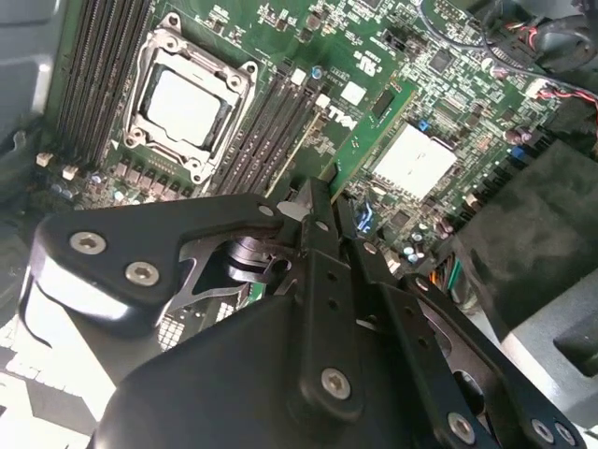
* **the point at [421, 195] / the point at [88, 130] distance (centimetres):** 25.4
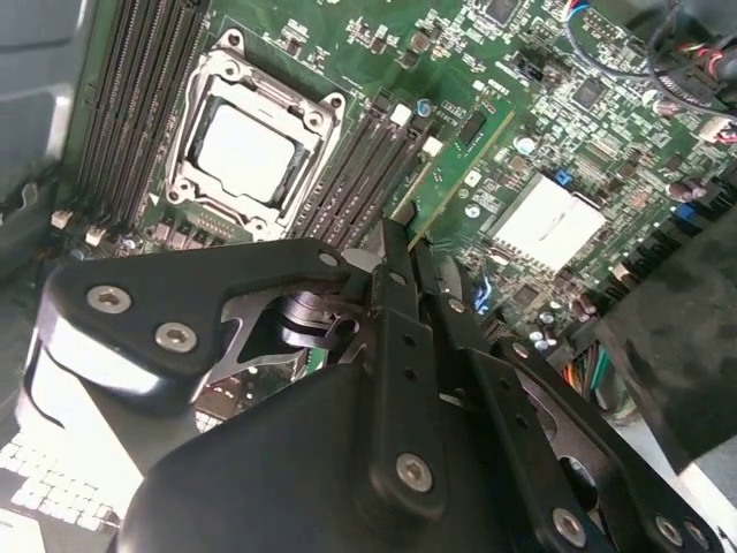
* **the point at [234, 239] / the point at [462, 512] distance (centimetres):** 23.4
